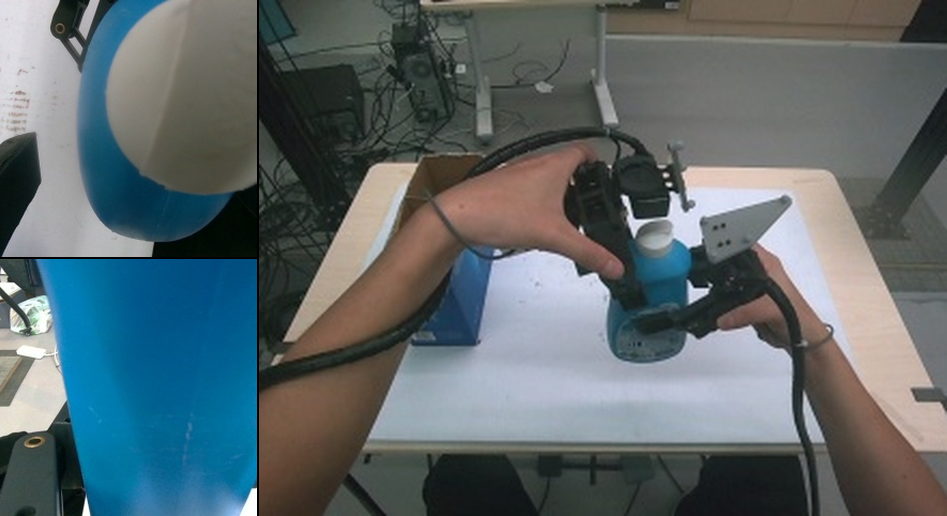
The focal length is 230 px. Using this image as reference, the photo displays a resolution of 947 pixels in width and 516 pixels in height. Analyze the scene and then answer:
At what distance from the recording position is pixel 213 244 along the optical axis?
1.546ft

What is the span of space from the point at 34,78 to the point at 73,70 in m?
0.061

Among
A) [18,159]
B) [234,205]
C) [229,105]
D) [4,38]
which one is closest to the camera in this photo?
[229,105]

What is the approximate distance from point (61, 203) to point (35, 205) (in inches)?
1.57

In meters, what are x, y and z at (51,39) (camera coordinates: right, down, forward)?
(-0.120, -0.138, 0.349)

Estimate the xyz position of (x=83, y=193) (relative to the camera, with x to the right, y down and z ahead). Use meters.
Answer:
(-0.069, 0.100, 0.354)

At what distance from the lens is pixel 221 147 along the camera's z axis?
0.051 m

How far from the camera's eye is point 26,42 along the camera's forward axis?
1.135ft

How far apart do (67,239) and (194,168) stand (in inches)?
14.11

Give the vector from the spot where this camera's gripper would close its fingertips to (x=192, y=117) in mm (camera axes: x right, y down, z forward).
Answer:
(12, -10, -66)

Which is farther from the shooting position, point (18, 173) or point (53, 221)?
point (53, 221)

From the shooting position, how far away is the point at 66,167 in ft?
1.153

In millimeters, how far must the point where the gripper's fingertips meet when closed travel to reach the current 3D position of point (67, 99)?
261

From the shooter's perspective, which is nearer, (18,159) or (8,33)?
(18,159)

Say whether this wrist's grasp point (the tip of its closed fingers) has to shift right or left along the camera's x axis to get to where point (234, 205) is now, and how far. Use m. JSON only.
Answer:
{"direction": "right", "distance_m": 0.201}

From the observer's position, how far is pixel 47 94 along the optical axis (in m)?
0.349

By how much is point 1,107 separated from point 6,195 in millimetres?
318

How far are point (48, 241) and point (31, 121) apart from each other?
18.7 centimetres

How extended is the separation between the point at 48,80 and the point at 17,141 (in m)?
0.284

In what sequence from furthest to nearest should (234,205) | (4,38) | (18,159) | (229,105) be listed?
(234,205)
(4,38)
(18,159)
(229,105)

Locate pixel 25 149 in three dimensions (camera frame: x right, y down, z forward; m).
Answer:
(-0.039, 0.008, 0.085)

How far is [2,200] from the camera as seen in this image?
6.8 cm

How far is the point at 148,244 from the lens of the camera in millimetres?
363

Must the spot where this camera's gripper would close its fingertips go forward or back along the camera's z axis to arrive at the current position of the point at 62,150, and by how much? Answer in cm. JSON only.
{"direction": "forward", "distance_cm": 23.7}

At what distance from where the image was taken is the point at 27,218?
34.6cm

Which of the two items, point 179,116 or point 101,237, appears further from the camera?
point 101,237

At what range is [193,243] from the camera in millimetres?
474
